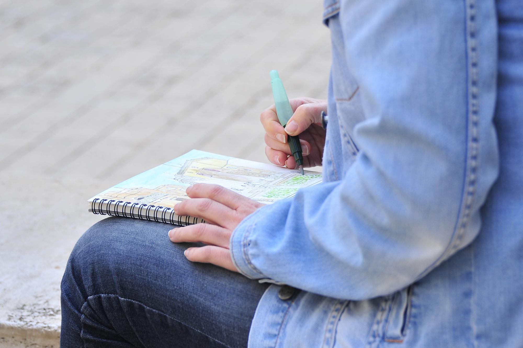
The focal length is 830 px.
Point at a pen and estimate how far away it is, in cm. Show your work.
Location: (286, 116)
Endpoints: (271, 70), (302, 174)
Apparent size = √((302 - 271)² + (174 - 70)²) = 109 px
Actual size ≈ 14.6 cm
Distance from the camera = focal length × actual size / apparent size = 830 × 14.6 / 109 = 111.2 cm
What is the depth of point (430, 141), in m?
0.70
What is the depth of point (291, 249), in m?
0.80
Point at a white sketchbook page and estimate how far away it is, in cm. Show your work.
Location: (209, 172)
Endpoints: (90, 200), (320, 175)
Apparent size = √((320 - 90)² + (200 - 175)²) = 231 px
Actual size ≈ 29.0 cm
Distance from the camera = focal length × actual size / apparent size = 830 × 29.0 / 231 = 104.2 cm
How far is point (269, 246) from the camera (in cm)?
80.9
